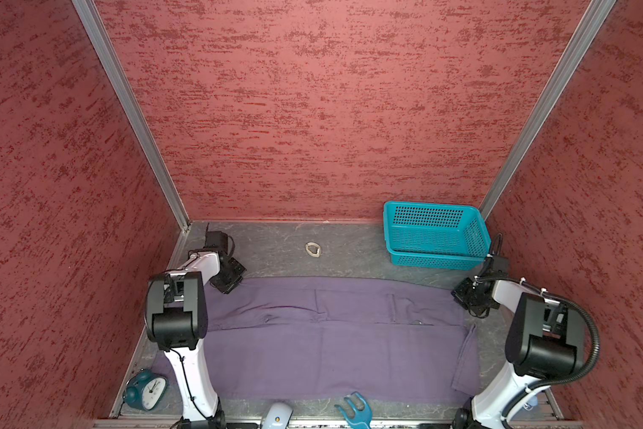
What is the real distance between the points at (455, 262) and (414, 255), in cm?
21.2
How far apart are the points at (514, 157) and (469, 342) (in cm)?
62.6
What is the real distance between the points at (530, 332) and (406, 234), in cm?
72.7
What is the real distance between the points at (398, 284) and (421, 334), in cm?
18.8
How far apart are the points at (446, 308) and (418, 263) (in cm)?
23.3
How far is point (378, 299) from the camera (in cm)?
101.4
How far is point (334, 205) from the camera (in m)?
1.20
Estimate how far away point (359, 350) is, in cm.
90.2
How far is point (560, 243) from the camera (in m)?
0.85
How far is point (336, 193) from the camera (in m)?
1.15
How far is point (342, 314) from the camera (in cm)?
96.9
